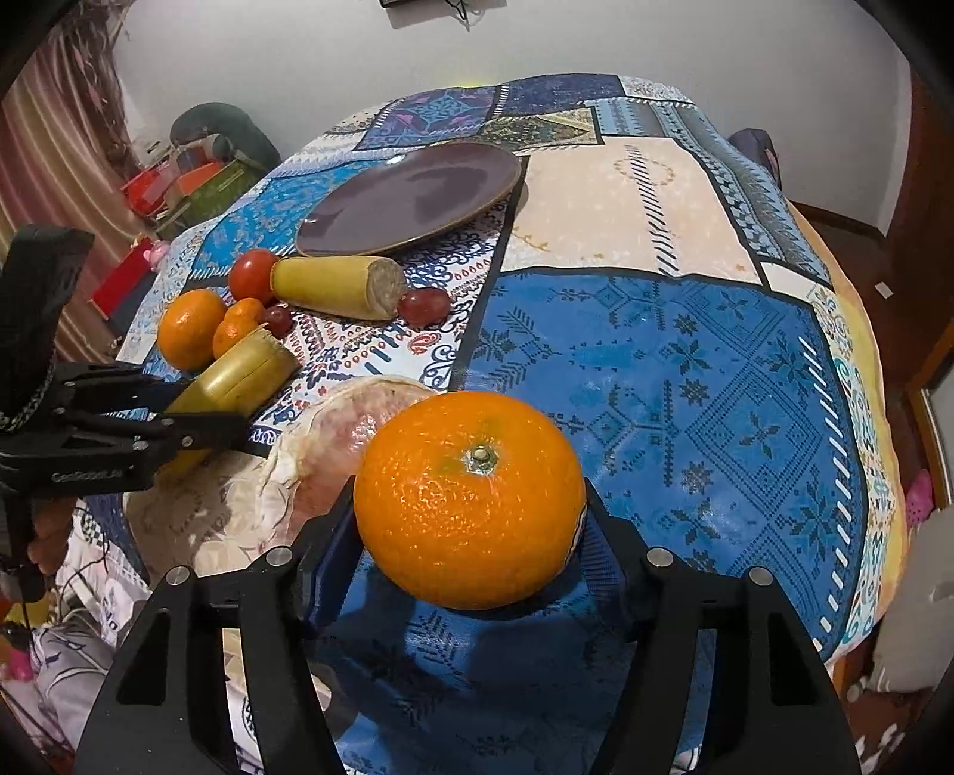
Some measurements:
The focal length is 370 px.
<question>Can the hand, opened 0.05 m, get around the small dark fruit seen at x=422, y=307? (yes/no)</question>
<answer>Yes.</answer>
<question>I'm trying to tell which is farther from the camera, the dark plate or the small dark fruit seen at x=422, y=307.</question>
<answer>The dark plate is more distant.</answer>
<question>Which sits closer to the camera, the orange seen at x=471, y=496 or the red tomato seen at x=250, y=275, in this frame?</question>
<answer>The orange is closest.</answer>
